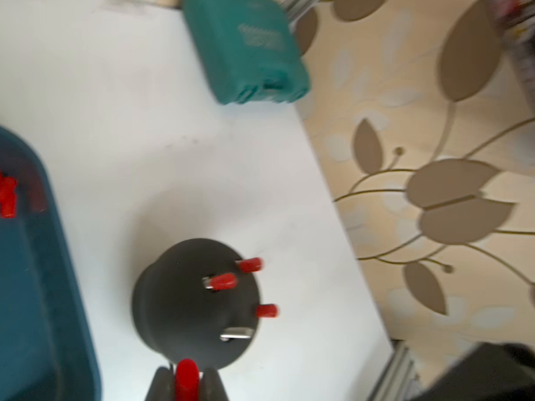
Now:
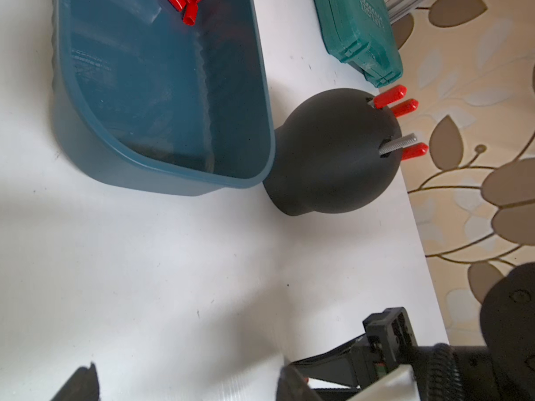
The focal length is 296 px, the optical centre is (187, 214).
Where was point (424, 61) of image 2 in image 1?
[334, 60]
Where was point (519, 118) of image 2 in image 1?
[429, 119]
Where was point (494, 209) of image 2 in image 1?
[417, 211]
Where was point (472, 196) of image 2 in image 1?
[397, 199]
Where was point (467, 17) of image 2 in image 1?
[369, 9]
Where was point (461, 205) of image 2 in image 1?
[389, 208]
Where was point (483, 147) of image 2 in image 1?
[401, 149]
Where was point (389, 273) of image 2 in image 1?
[315, 323]
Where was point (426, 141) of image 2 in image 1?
[347, 148]
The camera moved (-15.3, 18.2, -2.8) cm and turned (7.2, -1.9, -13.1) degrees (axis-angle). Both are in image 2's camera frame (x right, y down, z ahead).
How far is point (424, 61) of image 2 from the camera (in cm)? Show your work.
Same point in image 1: (334, 60)
Lens distortion: small, but non-square pixels can throw off triangulation
Depth ≈ 67.4 cm
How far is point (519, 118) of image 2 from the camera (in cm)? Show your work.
Same point in image 1: (429, 119)
Lens distortion: small, but non-square pixels can throw off triangulation
Depth ≈ 56.1 cm
